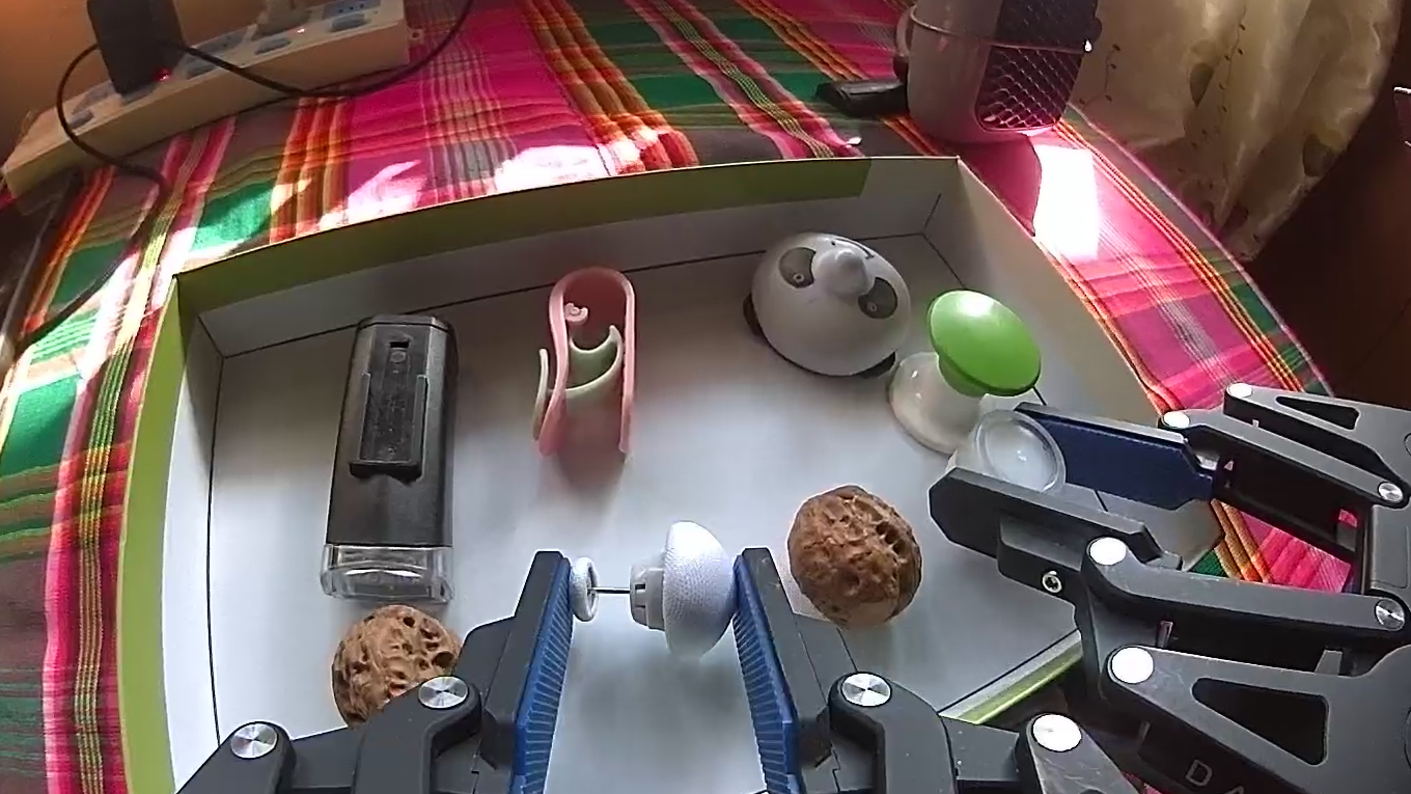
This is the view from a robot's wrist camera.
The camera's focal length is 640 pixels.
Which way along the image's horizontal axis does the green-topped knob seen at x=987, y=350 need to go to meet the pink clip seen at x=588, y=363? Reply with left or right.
left

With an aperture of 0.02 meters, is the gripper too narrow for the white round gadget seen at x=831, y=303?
Yes.

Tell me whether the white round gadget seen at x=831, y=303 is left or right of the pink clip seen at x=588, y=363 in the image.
right

